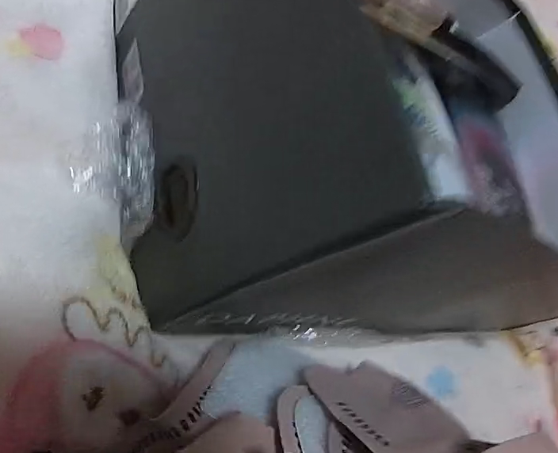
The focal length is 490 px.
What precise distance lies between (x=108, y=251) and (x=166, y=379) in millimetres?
42

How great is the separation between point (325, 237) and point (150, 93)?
0.299ft

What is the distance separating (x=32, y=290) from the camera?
11.1 centimetres

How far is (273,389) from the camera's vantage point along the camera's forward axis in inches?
6.46

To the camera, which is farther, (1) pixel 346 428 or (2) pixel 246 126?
(1) pixel 346 428

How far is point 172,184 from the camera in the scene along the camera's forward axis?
0.457 ft

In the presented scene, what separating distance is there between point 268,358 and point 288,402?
0.019 metres

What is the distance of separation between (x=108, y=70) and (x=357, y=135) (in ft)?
0.380

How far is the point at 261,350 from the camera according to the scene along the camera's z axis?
0.170 m

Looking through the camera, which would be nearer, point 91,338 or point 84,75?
point 91,338

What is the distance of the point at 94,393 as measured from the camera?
0.112m

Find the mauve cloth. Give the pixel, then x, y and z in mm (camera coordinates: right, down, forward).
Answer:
(400, 451), at (43, 69, 143)

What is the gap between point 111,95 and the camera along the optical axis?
0.540ft

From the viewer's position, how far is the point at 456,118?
0.285m

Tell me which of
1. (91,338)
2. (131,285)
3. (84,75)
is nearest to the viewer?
(91,338)

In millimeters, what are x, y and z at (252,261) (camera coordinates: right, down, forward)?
(-6, 8, 111)

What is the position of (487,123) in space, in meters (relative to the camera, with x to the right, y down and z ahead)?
(0.151, -0.080, 0.326)

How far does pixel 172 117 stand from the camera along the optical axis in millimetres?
144
